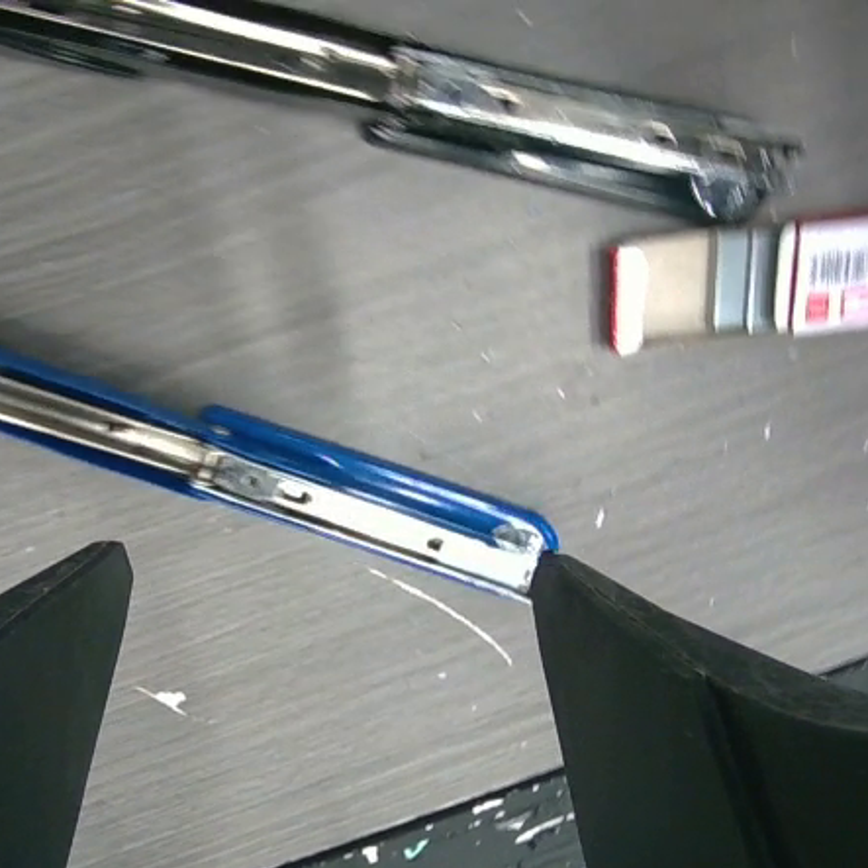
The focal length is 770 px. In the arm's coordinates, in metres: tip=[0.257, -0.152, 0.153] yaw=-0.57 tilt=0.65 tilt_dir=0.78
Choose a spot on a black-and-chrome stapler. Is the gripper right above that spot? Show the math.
Black-and-chrome stapler: pixel (496, 108)
Going straight down, the gripper lands at: (269, 427)
Gap right in the image: about 0.069 m
Gap up in the image: about 0.105 m
Image right, in the arm's axes = (cos(yaw), sin(yaw)) = (cos(-0.57), sin(-0.57)) = (0.842, -0.540)
Image up, in the arm's axes = (-sin(yaw), cos(yaw)) = (0.540, 0.842)
Move = gap right * image right + gap up * image up = 0.069 * (0.842, -0.540) + 0.105 * (0.540, 0.842) = (0.115, 0.051) m
Target = tip + move = (0.257, -0.152) + (0.115, 0.051) = (0.372, -0.101) m
Length of the move = sqrt(0.115^2 + 0.051^2) = 0.126 m
Lined up (within 0.02 m)? 0.126 >= 0.02, so no
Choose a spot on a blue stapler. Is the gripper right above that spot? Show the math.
Blue stapler: pixel (165, 451)
Going straight down, the gripper lands at: (269, 427)
Gap right in the image: about -0.036 m
Gap up in the image: about -0.004 m
Image right, in the arm's axes = (cos(yaw), sin(yaw)) = (cos(-0.57), sin(-0.57)) = (0.842, -0.540)
Image up, in the arm's axes = (-sin(yaw), cos(yaw)) = (0.540, 0.842)
Move = gap right * image right + gap up * image up = -0.036 * (0.842, -0.540) + (-0.004) * (0.540, 0.842) = (-0.032, 0.016) m
Target = tip + move = (0.257, -0.152) + (-0.032, 0.016) = (0.225, -0.136) m
Length of the move = sqrt((-0.032)^2 + 0.016^2) = 0.036 m
Lined up (within 0.02 m)? 0.036 >= 0.02, so no
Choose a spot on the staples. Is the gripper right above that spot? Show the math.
Staples: pixel (790, 281)
Going straight down, the gripper lands at: (269, 427)
Gap right in the image: about 0.198 m
Gap up in the image: about 0.054 m
Image right, in the arm's axes = (cos(yaw), sin(yaw)) = (cos(-0.57), sin(-0.57)) = (0.842, -0.540)
Image up, in the arm's axes = (-sin(yaw), cos(yaw)) = (0.540, 0.842)
Move = gap right * image right + gap up * image up = 0.198 * (0.842, -0.540) + 0.054 * (0.540, 0.842) = (0.196, -0.061) m
Target = tip + move = (0.257, -0.152) + (0.196, -0.061) = (0.453, -0.213) m
Length of the move = sqrt(0.196^2 + (-0.061)^2) = 0.205 m
Lined up (within 0.02 m)? 0.205 >= 0.02, so no
